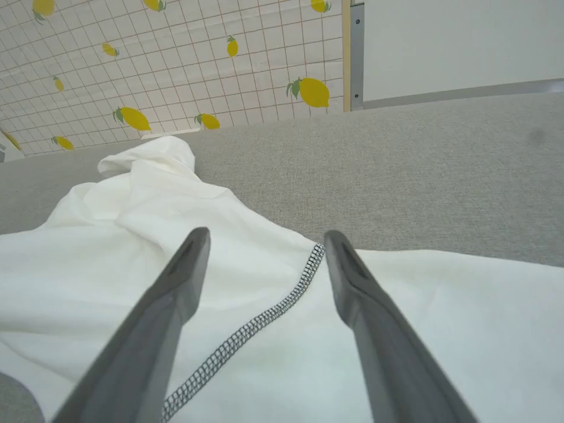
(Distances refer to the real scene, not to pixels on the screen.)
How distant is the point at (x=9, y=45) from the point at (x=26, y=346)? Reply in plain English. 42.2 inches or so.
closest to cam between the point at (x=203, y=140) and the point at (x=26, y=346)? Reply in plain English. That's the point at (x=26, y=346).
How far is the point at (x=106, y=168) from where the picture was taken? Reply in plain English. 10.7 inches.
